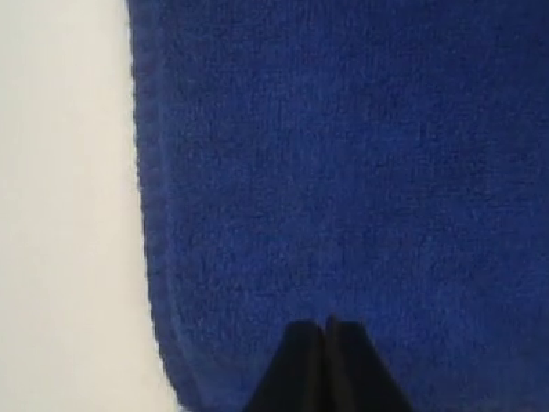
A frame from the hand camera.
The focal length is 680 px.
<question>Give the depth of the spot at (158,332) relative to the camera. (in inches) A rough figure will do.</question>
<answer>6</answer>
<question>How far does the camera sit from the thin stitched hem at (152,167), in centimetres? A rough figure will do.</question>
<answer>16</answer>
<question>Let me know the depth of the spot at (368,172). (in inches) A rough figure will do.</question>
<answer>6</answer>
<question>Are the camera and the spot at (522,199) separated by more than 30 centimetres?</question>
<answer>No.</answer>
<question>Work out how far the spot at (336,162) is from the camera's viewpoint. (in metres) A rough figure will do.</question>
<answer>0.15</answer>
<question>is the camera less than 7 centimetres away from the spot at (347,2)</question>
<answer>No.</answer>
